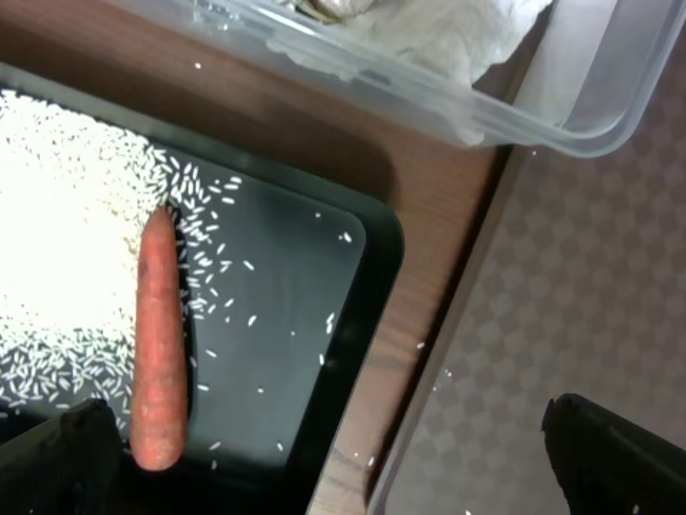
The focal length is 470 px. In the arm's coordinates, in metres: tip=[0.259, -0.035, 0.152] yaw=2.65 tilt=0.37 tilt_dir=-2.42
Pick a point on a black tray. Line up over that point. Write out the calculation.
Black tray: at (319, 273)
Spot straight below the gripper: (286, 289)
Error right in the image ~ 0.019 m
Error up in the image ~ 0.008 m
Image right, in the arm's axes = (cos(yaw), sin(yaw)) = (cos(2.65), sin(2.65)) = (-0.882, 0.472)
Image up, in the arm's axes = (-sin(yaw), cos(yaw)) = (-0.472, -0.882)
Move = error right * image right + error up * image up = 0.019 * (-0.882, 0.472) + 0.008 * (-0.472, -0.882) = (-0.021, 0.002) m
New position = tip + move = (0.259, -0.035) + (-0.021, 0.002) = (0.238, -0.033) m
Distance to move = sqrt((-0.021)**2 + 0.002**2) = 0.021 m
Lined up before the move (within 0.02 m)? 0.021 >= 0.02, so no
